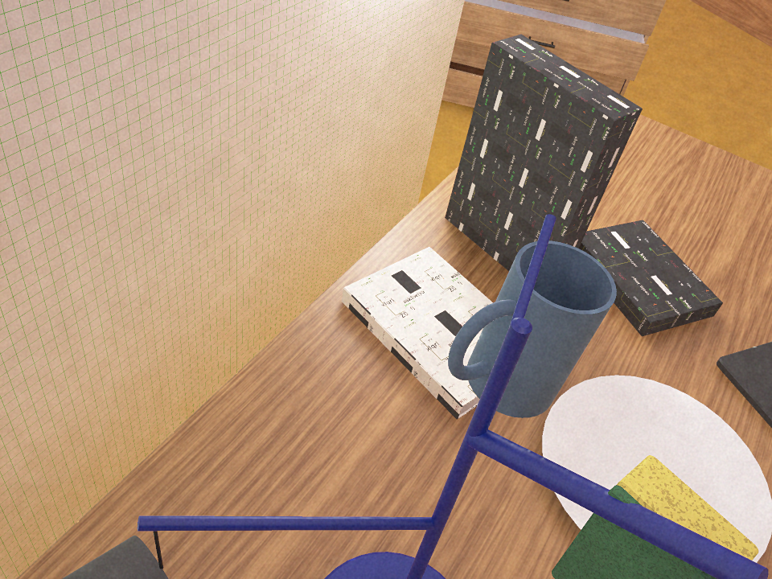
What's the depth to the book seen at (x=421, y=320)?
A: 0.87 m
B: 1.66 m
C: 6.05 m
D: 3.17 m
A
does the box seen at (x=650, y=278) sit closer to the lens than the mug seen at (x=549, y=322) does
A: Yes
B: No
B
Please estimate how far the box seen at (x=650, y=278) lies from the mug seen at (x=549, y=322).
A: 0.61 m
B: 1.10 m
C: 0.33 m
A
